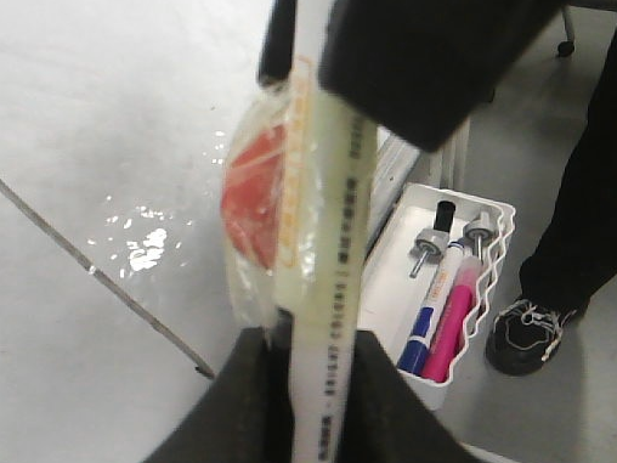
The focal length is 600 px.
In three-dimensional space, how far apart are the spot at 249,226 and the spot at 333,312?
Looks like 2.4 centimetres.
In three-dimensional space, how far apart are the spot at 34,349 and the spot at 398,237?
Looks like 38.7 centimetres.
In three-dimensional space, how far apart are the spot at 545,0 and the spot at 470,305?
Looks like 39.7 centimetres.
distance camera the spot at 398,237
The depth is 52.2 centimetres.
